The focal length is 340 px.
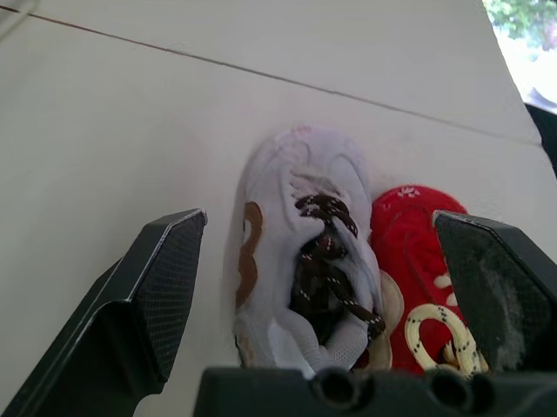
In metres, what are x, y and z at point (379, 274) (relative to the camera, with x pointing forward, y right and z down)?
(0.150, 0.045, 0.029)

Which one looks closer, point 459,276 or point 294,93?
point 459,276

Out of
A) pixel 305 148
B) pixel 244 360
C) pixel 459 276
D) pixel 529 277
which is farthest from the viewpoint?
pixel 305 148

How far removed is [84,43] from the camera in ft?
0.776

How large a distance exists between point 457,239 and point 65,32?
281 mm

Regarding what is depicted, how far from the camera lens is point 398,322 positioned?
14.4 centimetres

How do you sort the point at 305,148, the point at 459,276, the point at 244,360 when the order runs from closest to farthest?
the point at 459,276 → the point at 244,360 → the point at 305,148

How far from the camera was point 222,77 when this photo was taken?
24.7 centimetres

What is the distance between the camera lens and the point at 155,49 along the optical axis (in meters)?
0.248

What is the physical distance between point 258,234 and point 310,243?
0.025m

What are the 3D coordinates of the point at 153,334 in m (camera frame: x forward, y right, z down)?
(0.066, -0.025, 0.025)

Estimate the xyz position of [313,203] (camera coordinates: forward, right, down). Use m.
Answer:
(0.162, 0.017, -0.002)

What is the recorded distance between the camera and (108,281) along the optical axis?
6.3 cm

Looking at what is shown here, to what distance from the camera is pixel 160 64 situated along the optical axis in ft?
0.791

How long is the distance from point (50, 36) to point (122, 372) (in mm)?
261

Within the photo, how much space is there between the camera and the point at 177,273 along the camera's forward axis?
0.081 m

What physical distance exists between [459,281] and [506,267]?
0.065 feet

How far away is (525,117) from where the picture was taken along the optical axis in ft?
1.062

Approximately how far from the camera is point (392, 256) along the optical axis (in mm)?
167

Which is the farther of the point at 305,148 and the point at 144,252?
the point at 305,148

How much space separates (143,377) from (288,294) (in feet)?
0.242

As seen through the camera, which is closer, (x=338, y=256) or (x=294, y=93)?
(x=338, y=256)

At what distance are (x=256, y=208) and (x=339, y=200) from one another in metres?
0.042
